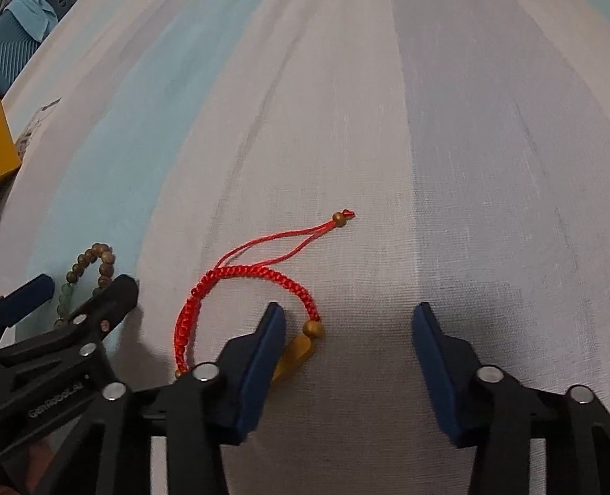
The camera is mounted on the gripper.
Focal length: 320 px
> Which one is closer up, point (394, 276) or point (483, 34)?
Point (394, 276)
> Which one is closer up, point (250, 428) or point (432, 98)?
Point (250, 428)
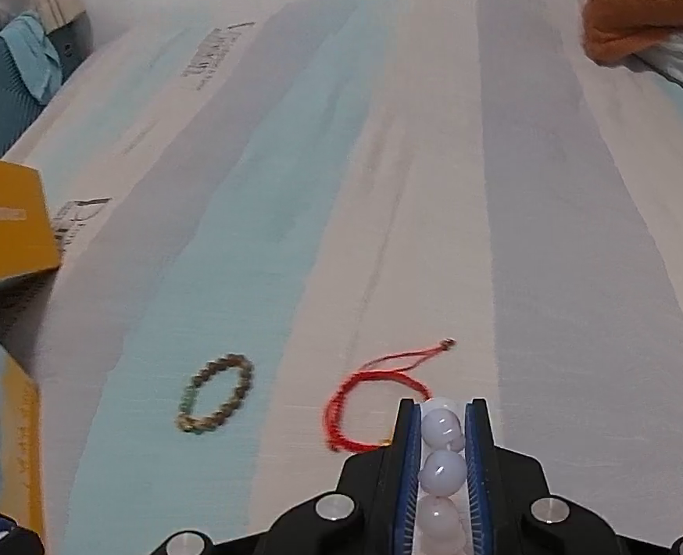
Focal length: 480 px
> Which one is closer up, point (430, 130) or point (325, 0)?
Point (430, 130)
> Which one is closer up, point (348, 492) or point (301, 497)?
Point (348, 492)
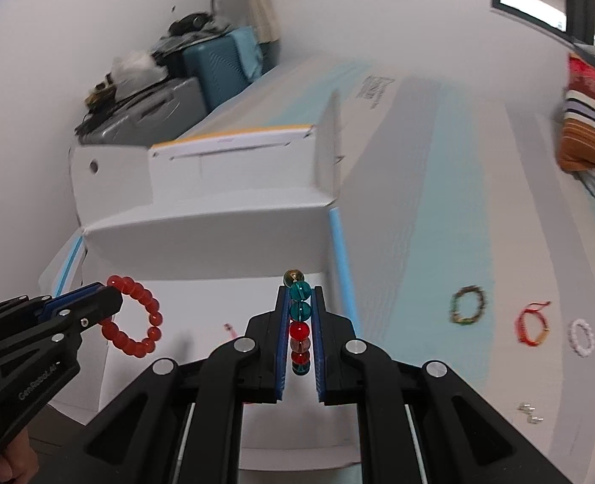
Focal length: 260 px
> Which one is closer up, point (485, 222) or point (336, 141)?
Point (336, 141)
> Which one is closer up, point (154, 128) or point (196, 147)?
Point (196, 147)
